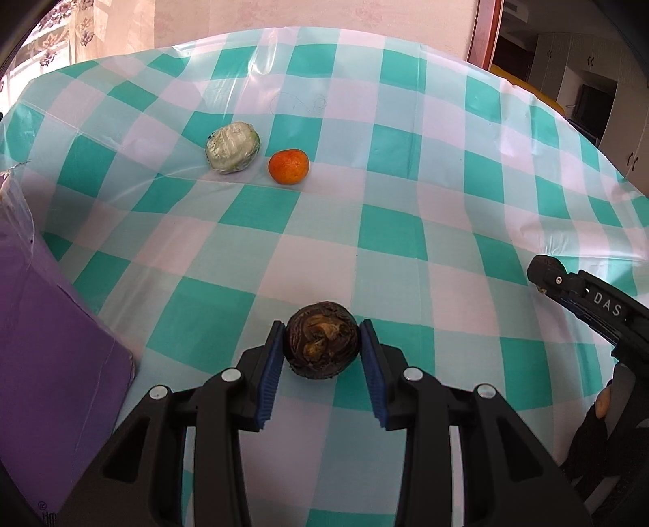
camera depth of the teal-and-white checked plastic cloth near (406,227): 20.6 cm.
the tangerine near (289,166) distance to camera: 21.1 cm.
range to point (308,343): 10.4 cm.
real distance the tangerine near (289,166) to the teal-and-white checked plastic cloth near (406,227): 11.6 cm.
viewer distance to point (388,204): 22.4 cm.
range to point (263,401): 6.9 cm.
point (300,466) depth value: 9.0 cm.
